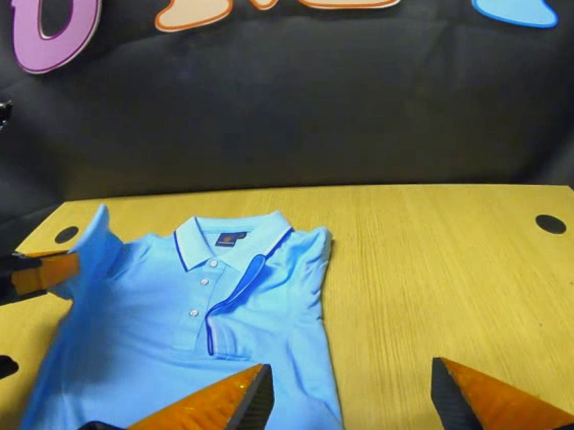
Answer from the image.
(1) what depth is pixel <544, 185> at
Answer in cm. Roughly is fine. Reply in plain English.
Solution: Looking through the camera, pixel <544, 185> is about 48 centimetres away.
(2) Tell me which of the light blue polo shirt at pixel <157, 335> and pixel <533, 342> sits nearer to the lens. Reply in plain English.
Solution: Comparing the light blue polo shirt at pixel <157, 335> and pixel <533, 342>, the smaller distance from the camera belongs to pixel <533, 342>.
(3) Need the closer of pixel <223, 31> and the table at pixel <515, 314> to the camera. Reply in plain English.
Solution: Of the two, pixel <223, 31> and the table at pixel <515, 314>, the one nearest the camera is the table at pixel <515, 314>.
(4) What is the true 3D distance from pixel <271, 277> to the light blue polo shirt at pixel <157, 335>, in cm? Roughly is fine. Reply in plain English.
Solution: A straight line from pixel <271, 277> to the light blue polo shirt at pixel <157, 335> would be 15 centimetres long.
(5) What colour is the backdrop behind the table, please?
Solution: Black.
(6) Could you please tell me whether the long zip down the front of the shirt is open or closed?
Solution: It has buttons, not a long zip.
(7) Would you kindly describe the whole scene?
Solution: A light blue polo shirt is spread out on a yellowish wood-look table, with part of it raised near the left edge. Behind the table is a dark backdrop with parts of colourful shapes along the top. Black and orange gripper parts are visible at the bottom and left edges of the view.
